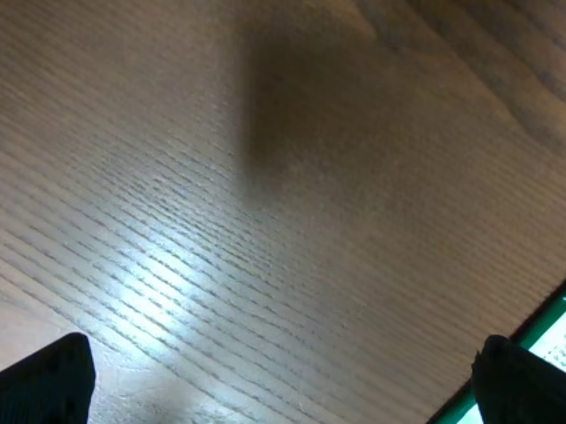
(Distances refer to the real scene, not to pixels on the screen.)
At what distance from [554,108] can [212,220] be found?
16.1 centimetres

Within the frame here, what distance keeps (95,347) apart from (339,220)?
130 mm

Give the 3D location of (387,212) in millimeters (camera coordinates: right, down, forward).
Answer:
(48, 0, 204)

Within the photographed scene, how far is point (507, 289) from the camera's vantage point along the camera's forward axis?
0.212 metres

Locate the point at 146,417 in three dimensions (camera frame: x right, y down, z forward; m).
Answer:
(-0.067, 0.101, 0.219)

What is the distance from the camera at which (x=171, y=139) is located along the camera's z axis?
0.643 ft

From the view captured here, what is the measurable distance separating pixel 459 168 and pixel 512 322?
80 millimetres

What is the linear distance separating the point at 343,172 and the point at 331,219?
2.2cm

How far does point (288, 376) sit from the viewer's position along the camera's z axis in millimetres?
217

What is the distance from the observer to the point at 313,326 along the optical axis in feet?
0.700

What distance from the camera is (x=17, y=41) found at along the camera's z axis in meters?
0.187

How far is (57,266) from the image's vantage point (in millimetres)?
205

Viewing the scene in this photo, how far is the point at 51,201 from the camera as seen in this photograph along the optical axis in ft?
0.655

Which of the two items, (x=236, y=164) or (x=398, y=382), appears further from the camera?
(x=398, y=382)

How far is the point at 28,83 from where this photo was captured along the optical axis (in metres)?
0.190

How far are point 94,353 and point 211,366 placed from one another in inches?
2.20

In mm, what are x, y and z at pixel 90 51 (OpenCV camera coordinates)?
(-83, -69, 188)

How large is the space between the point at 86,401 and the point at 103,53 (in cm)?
14.8

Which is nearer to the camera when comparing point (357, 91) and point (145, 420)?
point (357, 91)

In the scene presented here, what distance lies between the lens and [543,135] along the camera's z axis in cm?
20.0

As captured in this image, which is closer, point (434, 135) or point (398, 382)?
point (434, 135)
